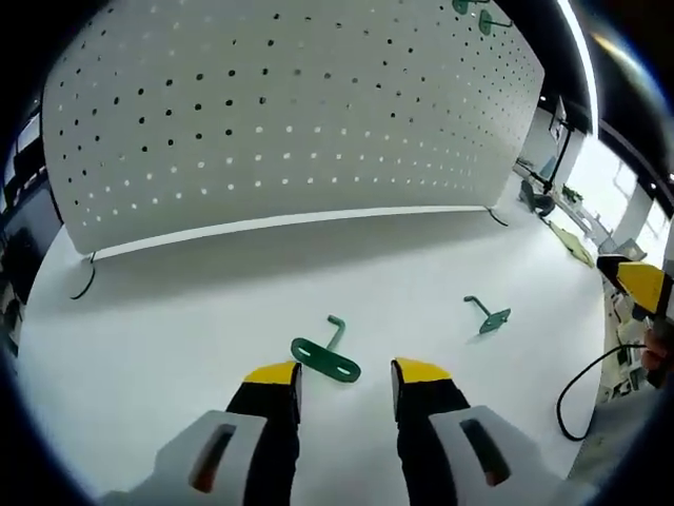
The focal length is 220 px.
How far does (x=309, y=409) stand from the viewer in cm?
10.8

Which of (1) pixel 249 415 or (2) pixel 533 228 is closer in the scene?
(1) pixel 249 415

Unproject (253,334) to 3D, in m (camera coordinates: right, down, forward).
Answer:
(-0.061, 0.052, 0.137)

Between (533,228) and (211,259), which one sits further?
(533,228)

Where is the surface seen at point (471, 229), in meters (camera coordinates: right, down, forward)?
(0.206, -0.046, 0.312)

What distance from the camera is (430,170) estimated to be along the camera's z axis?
0.855 feet

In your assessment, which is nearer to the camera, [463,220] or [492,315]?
[492,315]

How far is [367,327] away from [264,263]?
0.102m

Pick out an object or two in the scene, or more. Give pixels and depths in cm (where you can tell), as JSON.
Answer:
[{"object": "upturned bent rod", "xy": [337, 329], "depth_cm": 15.4}, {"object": "white table", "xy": [158, 316], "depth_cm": 12.4}, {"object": "cable", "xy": [558, 404]}]

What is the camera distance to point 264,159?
17.3 centimetres

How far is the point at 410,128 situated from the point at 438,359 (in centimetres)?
22.6

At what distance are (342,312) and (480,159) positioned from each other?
320mm

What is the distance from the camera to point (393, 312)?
0.173 m

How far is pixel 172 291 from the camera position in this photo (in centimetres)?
14.2

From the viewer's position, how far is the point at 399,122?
7.70 inches

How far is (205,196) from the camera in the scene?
0.170 m

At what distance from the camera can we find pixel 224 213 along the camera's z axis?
191 millimetres

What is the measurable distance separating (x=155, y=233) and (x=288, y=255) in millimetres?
144
